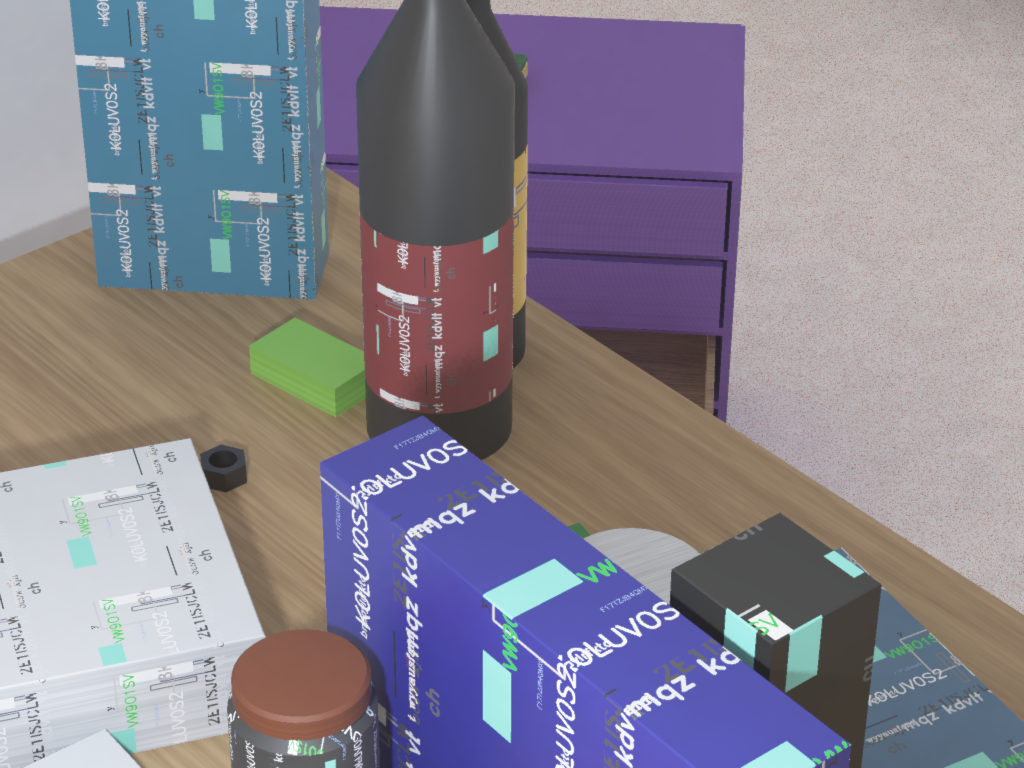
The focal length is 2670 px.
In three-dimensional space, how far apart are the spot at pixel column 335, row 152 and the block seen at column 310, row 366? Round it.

Roughly 4ft

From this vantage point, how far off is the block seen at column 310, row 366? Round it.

Roughly 5ft

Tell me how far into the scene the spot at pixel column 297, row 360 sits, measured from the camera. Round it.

Roughly 5ft

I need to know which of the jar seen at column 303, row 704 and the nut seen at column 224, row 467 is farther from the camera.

The nut

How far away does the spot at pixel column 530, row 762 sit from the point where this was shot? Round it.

Roughly 4ft

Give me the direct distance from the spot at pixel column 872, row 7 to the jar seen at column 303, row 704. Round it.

Roughly 10ft

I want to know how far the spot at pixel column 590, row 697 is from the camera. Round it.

Roughly 4ft

